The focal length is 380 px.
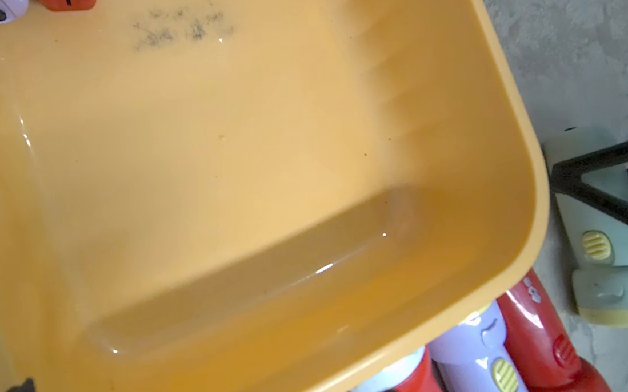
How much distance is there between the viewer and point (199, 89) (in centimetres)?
20.7

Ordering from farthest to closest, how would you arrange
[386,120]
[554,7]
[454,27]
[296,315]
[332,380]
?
1. [554,7]
2. [386,120]
3. [454,27]
4. [296,315]
5. [332,380]

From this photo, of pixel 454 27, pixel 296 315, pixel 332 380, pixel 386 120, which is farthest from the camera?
pixel 386 120

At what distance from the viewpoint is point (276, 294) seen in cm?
21.1

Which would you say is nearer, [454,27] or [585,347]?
[454,27]

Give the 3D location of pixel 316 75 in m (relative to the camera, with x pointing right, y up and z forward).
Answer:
(-0.001, 0.070, 0.245)

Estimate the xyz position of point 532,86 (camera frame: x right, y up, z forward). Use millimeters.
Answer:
(151, 75, 331)

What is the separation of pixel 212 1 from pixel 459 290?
0.191 m

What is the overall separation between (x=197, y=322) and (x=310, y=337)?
58mm

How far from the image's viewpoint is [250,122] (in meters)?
0.219

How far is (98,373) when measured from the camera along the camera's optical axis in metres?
0.156

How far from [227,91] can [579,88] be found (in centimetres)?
27.9

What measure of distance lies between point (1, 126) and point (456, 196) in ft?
0.792

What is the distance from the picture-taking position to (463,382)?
0.227 m

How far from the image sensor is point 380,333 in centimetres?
16.7

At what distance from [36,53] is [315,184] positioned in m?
0.166

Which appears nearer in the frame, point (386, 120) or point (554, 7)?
point (386, 120)

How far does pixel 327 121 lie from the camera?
0.244 metres

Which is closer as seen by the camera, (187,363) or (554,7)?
(187,363)

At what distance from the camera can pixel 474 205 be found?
0.232 meters

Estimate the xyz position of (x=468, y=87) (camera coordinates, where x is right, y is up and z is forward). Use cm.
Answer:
(7.5, 5.3, 22.7)

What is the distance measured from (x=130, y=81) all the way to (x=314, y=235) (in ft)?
0.429

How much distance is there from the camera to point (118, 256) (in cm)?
17.5
